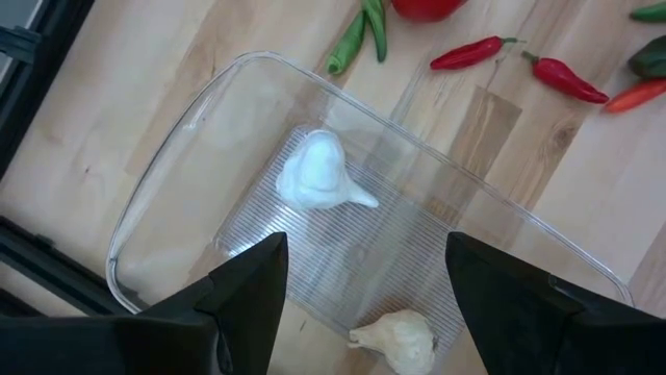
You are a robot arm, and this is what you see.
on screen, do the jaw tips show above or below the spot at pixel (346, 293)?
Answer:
above
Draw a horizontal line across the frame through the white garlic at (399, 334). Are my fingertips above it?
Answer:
yes
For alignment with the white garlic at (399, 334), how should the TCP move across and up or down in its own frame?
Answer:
right 3.2cm, then down 11.3cm
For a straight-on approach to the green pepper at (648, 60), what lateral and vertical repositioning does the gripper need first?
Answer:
right 21.2cm, then up 6.1cm
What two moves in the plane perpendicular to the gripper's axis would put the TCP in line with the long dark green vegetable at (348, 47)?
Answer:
left 0.2cm, then up 7.1cm
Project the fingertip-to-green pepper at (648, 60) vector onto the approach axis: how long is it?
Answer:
16.0cm
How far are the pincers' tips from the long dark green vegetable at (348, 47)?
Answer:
20.2cm
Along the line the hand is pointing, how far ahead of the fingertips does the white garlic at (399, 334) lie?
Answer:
8.4cm
